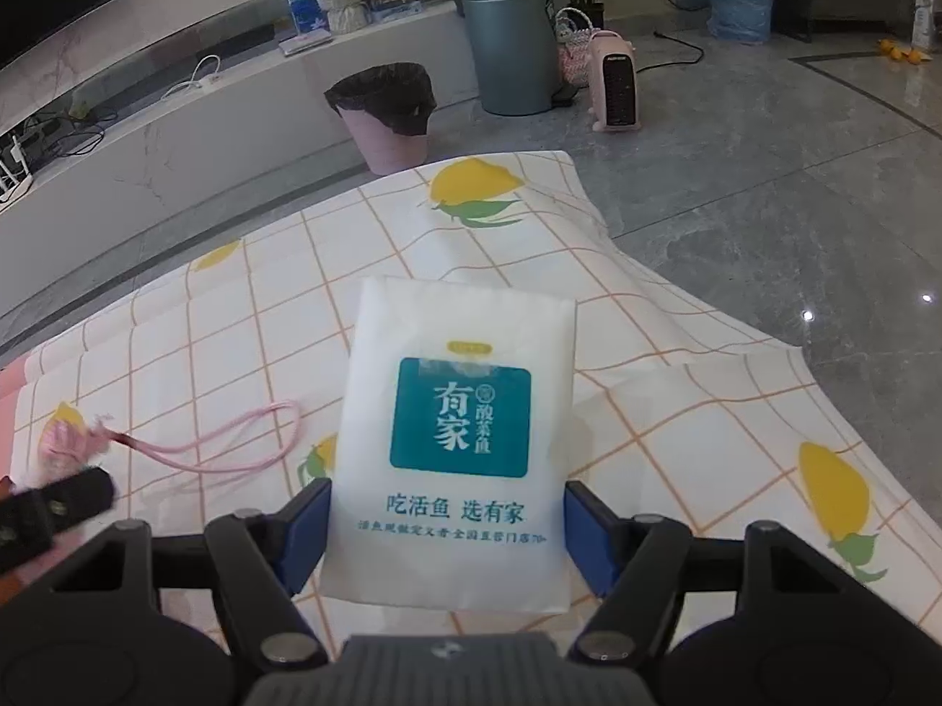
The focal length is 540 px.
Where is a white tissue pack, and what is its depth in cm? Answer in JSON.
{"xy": [456, 405], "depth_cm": 14.0}
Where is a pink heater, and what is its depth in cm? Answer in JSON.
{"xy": [612, 57], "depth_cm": 106.0}
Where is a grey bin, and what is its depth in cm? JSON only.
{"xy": [508, 11], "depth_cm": 114.2}
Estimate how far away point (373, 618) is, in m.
0.188
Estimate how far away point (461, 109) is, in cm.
144.4
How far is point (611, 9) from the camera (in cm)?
167.4
